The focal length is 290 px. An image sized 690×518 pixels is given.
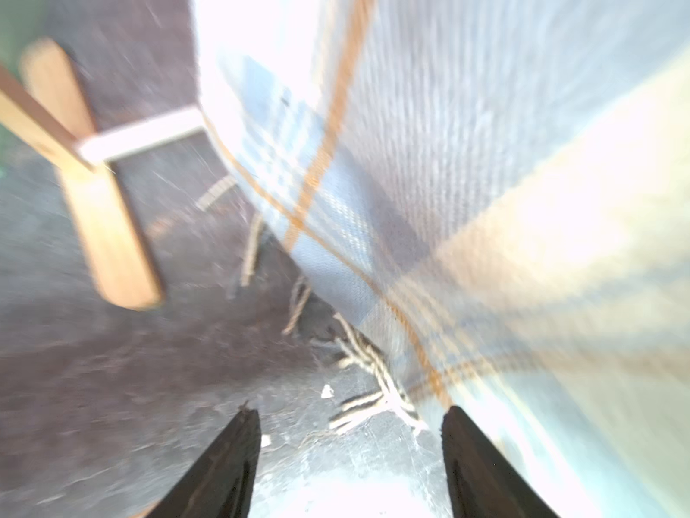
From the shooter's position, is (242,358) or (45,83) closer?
(242,358)

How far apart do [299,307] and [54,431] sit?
0.526 feet

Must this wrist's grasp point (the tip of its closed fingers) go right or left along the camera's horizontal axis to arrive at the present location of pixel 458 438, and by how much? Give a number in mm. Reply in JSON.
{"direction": "right", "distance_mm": 30}

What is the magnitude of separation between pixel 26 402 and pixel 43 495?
51 millimetres

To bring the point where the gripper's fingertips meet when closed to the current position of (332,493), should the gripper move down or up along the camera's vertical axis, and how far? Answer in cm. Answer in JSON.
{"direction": "down", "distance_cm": 9.0}

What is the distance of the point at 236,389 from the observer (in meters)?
0.196

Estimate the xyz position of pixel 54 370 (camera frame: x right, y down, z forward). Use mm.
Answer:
(-184, 66, 186)

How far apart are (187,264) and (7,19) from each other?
0.741 feet

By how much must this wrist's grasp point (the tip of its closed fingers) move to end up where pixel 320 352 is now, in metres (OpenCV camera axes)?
(-0.019, 0.013, 0.115)

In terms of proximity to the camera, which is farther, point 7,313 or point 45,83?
point 45,83

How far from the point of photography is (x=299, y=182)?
13.4 centimetres

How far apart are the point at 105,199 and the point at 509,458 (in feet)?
0.921

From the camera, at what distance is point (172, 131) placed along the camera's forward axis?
22.6cm

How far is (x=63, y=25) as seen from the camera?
25.9 cm

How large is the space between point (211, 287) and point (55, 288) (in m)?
0.100

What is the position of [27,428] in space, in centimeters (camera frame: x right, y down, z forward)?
(-18.9, 9.5, 17.6)

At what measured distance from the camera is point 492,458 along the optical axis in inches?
2.76

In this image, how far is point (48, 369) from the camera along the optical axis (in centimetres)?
18.6

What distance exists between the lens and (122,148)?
8.46 inches

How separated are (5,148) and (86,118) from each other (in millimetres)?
59

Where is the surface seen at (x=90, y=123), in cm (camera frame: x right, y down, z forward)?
(-19.8, -9.9, 22.9)

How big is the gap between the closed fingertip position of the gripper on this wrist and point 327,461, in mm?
121

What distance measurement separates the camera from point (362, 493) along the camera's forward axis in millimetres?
188

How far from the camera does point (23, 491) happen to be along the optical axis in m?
0.168

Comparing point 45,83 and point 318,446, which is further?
point 45,83
